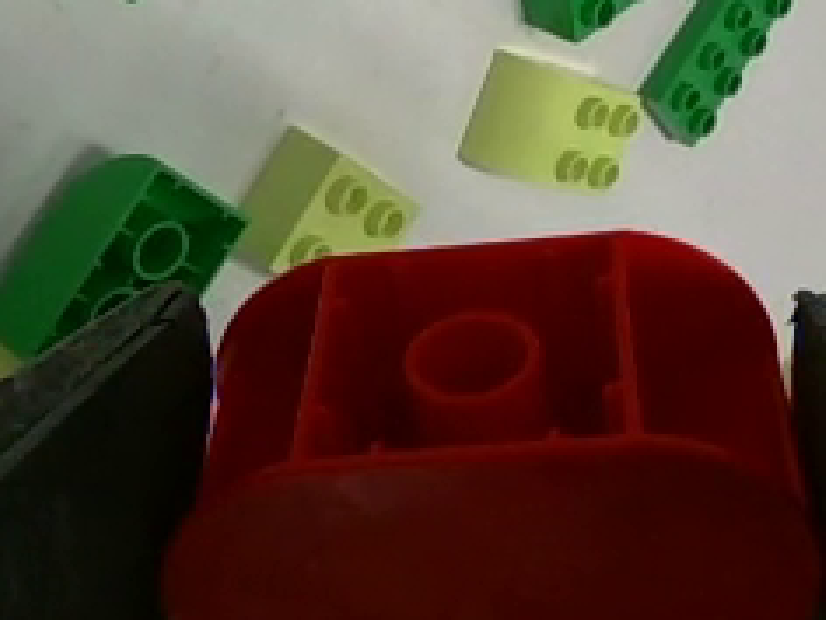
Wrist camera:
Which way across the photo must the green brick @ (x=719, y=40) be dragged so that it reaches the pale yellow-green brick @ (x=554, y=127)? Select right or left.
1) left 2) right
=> 1
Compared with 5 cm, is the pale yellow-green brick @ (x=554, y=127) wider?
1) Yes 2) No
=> 2
